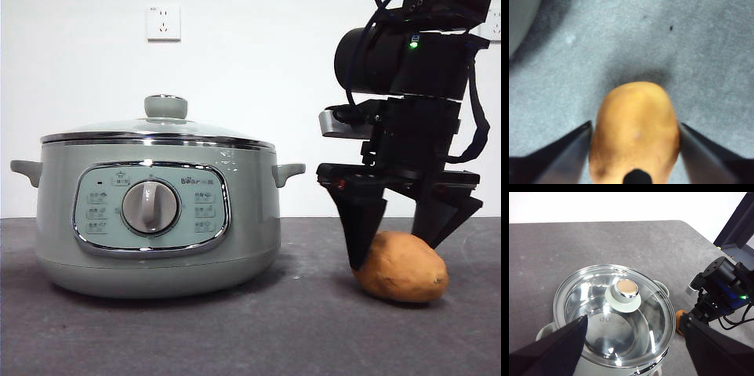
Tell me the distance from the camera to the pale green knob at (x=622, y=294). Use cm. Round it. 30 centimetres.
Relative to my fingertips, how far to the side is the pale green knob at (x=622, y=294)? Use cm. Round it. Left 2 centimetres.
